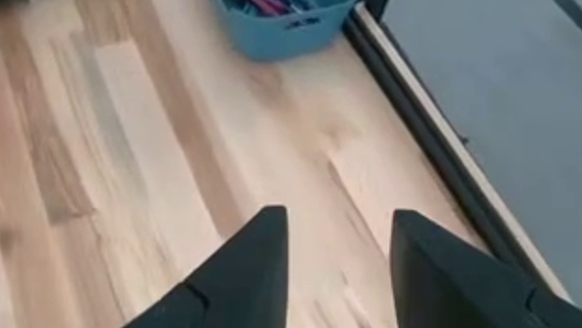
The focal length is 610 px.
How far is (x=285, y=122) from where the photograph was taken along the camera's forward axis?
62.7 centimetres

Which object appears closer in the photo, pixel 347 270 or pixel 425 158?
pixel 347 270

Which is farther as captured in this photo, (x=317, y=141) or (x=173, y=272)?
(x=317, y=141)

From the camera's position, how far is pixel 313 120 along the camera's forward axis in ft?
2.08

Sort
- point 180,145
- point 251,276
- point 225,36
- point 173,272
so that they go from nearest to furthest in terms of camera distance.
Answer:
point 251,276 < point 173,272 < point 180,145 < point 225,36

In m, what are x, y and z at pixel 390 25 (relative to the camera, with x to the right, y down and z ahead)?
(0.326, -0.458, 1.999)

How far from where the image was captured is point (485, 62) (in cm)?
197.0

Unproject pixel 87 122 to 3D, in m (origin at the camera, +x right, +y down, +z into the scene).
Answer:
(-0.199, -0.041, 0.592)

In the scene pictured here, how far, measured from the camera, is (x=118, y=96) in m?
0.61

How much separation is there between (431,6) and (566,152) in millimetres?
659

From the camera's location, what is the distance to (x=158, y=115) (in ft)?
2.00

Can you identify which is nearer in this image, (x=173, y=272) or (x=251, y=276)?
(x=251, y=276)

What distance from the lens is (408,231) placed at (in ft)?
0.32

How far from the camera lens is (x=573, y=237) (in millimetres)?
1667

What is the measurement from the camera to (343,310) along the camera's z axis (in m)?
0.53

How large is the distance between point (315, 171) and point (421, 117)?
13.3 centimetres

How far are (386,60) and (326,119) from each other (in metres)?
0.10

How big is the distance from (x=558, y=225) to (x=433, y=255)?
174.8 centimetres

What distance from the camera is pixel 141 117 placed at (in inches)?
23.78

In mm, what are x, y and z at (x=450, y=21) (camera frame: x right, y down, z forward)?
(537, -482, 2051)

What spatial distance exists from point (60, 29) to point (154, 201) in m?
0.24

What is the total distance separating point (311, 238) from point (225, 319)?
19.61 inches

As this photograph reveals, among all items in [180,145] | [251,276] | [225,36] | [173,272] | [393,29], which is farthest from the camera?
[393,29]
